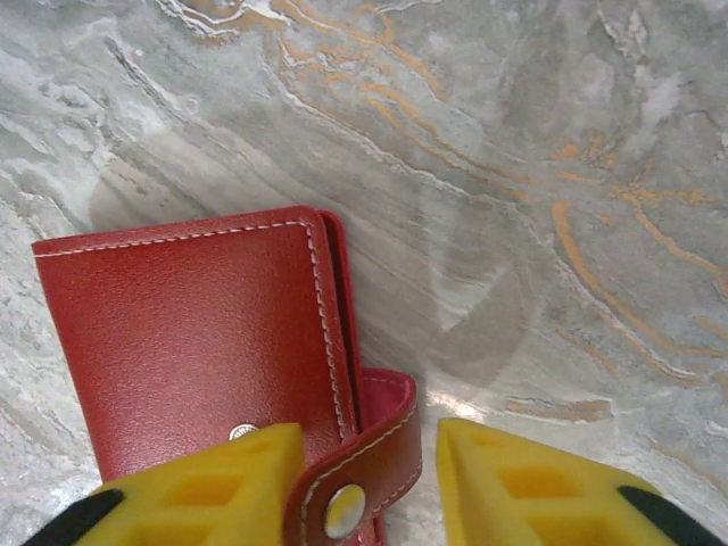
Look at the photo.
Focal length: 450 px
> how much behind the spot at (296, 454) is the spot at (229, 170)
Approx. 2.6 centimetres.
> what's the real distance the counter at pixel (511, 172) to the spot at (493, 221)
Approx. 1.1 centimetres.
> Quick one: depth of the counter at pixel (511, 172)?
Approx. 9.6 centimetres.
